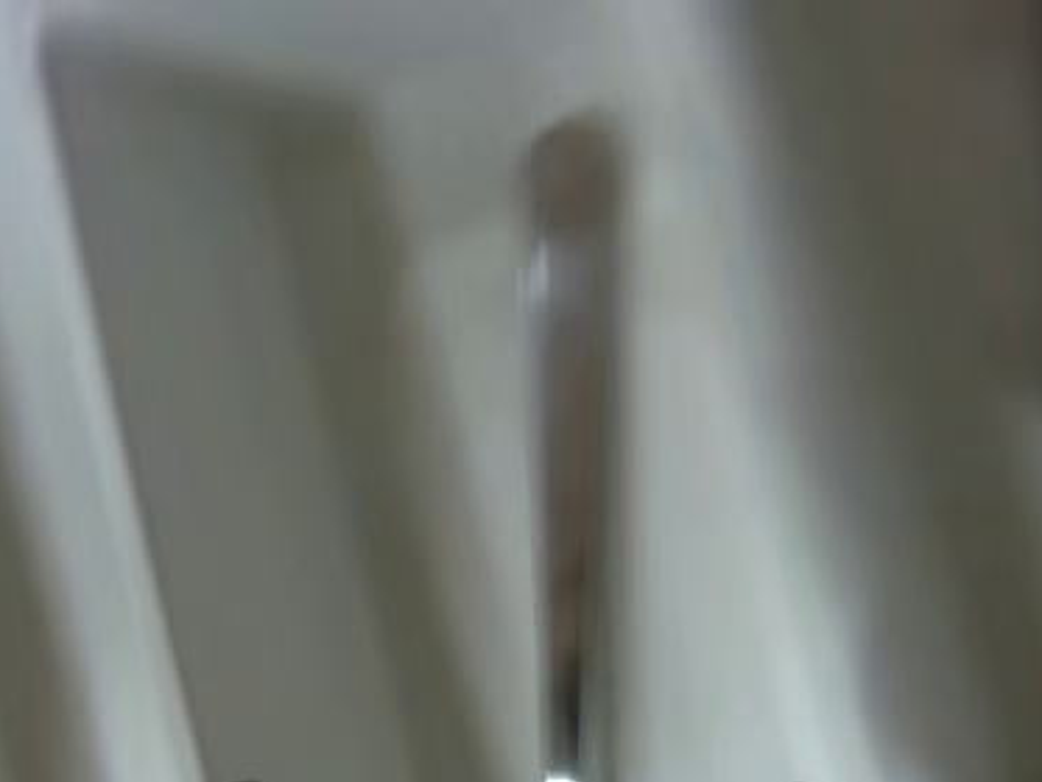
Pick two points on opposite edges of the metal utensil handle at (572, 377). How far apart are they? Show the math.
Actual span ≈ 12.1 cm
Opposite edges: (572, 121), (572, 775)
Apparent span = 775 - 121 = 654 px
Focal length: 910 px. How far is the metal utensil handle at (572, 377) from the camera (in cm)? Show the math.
Distance from the camera = focal length · actual span / apparent span = 910 · 12.1 / 654 = 16.8 cm
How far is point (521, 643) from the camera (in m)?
0.174
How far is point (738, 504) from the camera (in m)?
0.160
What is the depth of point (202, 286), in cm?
17.4
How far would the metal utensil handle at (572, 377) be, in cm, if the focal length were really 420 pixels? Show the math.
Distance from the camera = focal length · actual span / apparent span = 420 · 12.1 / 654 = 7.8 cm
